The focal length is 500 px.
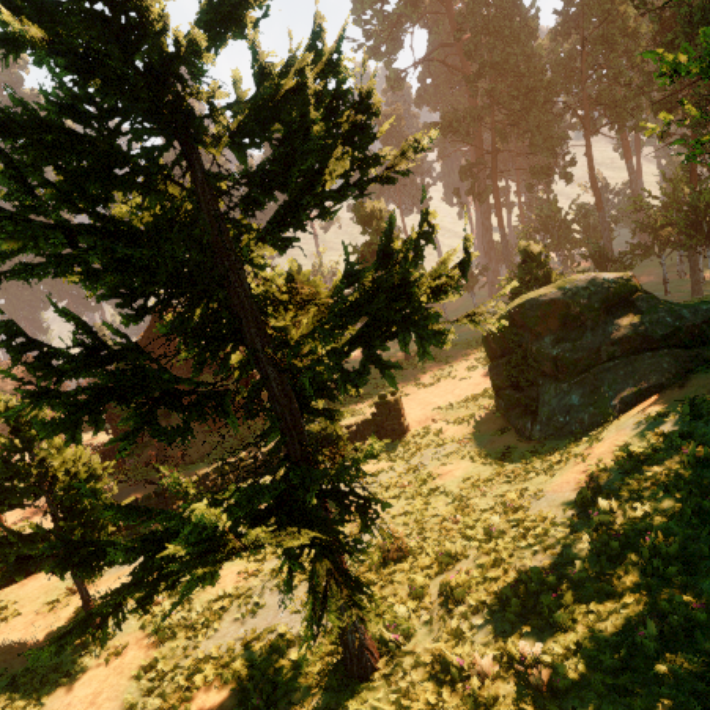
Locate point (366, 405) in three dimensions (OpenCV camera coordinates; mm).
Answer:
(758, 2961, 29284)

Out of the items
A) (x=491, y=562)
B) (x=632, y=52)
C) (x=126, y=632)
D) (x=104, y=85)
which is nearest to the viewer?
(x=104, y=85)

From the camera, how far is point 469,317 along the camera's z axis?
7578mm

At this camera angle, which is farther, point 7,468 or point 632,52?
point 632,52

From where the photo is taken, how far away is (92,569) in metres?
7.65

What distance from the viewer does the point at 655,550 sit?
907 centimetres

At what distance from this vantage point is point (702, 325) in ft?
50.0

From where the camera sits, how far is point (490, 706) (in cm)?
789

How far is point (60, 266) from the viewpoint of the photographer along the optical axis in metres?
6.83

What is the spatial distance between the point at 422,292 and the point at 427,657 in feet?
23.0

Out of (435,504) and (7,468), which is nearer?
(7,468)

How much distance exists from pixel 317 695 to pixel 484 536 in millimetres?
5115

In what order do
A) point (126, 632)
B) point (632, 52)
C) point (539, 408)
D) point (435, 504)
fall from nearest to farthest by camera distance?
point (126, 632) < point (435, 504) < point (539, 408) < point (632, 52)

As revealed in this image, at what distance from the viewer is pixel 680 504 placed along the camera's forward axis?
9.68 meters

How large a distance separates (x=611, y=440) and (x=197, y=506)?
1242 centimetres

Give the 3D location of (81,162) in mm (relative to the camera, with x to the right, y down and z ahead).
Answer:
(-3748, -2645, 7243)

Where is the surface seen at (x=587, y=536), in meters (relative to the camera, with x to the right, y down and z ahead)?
(4.97, 3.85, 10.35)

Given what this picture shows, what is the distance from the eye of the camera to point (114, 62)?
5.86 m

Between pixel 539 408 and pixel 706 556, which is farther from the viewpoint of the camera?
pixel 539 408

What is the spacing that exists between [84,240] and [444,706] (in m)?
8.74

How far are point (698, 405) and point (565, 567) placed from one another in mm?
5860

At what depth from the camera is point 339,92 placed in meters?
7.34

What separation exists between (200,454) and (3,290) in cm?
6961
